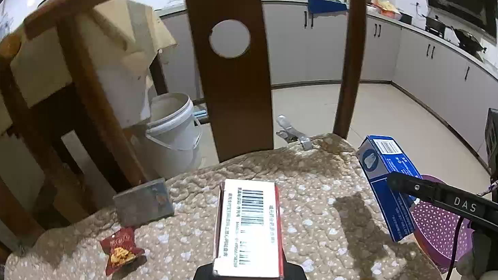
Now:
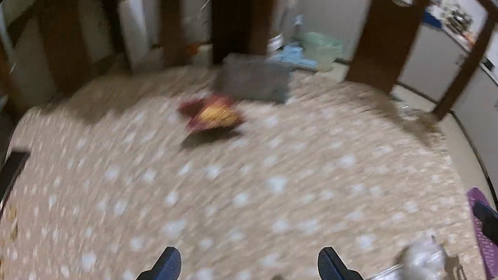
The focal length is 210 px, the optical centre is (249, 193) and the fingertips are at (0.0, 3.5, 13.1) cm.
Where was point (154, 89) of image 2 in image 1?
[83, 233]
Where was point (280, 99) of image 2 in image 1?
[168, 211]
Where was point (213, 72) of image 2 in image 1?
[112, 211]
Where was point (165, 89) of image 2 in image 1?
[90, 232]
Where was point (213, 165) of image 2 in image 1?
out of view
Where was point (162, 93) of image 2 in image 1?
[89, 235]
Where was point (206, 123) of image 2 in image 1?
[115, 266]
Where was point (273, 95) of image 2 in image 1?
[161, 211]
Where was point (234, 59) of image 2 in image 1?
[119, 199]
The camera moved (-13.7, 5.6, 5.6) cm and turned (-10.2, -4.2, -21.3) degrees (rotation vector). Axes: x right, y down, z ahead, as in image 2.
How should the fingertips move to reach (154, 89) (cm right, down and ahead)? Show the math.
Same point in image 1: (83, 233)
Lens distortion: too large to triangulate
Depth: about 23.8 cm
Right of the camera: about -13.0 cm
Down from the camera: about -14.1 cm
Offset = (right, down, depth) - fingertips = (-13.0, -14.1, 23.8) - (0.0, 3.5, 13.1) = (-13.0, -17.6, 10.7) cm
Between the fingers? no
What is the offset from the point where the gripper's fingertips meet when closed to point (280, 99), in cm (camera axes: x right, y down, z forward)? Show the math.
Same point in image 1: (168, 211)
Lens distortion: too large to triangulate
Depth: about 25.4 cm
Right of the camera: about 4.0 cm
Down from the camera: about -12.4 cm
Offset = (right, down, depth) - fingertips = (4.0, -12.4, 25.4) - (0.0, 3.5, 13.1) = (4.0, -15.9, 12.3) cm
Between the fingers? no
